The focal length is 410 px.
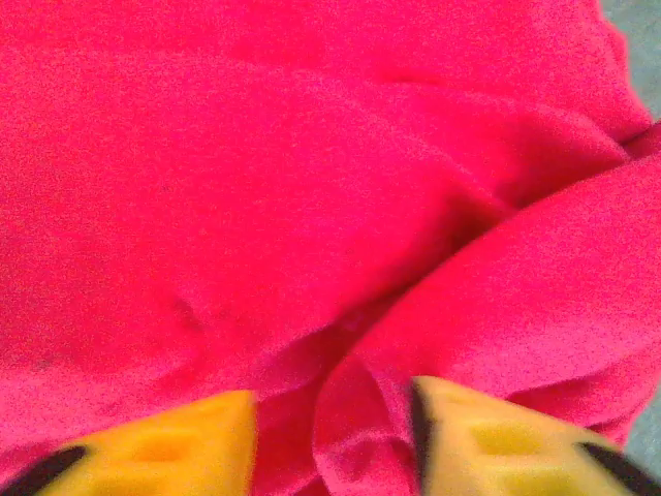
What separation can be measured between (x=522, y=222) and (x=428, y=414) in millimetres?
68

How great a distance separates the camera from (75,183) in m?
0.096

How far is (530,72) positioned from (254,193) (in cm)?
11.3

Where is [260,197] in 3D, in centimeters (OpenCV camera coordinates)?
(-1.8, -1.4, 11.1)

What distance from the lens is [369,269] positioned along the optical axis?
125 millimetres

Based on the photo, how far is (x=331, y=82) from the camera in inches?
4.74

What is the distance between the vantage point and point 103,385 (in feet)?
0.314

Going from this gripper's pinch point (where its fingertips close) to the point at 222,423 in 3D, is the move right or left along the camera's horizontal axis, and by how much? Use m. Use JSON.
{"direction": "left", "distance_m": 0.020}

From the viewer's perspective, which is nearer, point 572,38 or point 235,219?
point 235,219

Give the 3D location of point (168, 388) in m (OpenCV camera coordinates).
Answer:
(-0.040, 0.036, 0.104)

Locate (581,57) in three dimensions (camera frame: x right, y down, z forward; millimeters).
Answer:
(95, -71, 149)

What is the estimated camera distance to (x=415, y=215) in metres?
0.126

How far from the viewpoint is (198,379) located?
107 millimetres

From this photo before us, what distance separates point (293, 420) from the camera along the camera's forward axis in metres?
0.127

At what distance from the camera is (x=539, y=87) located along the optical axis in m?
0.149

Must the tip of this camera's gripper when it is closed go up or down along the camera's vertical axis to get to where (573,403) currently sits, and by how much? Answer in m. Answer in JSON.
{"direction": "down", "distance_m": 0.022}

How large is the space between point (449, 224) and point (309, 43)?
7.4cm

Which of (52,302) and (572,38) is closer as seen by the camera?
(52,302)

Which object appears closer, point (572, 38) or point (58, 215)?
point (58, 215)

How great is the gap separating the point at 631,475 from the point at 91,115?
0.405 feet

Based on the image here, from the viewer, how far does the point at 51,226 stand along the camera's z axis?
0.307 feet

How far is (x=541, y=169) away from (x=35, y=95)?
0.514ft

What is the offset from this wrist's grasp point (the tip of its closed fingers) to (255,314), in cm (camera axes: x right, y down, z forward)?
(-2.0, -1.7, 1.7)

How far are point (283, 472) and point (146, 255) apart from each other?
7.6 centimetres

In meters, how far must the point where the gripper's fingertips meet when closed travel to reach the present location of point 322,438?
0.027
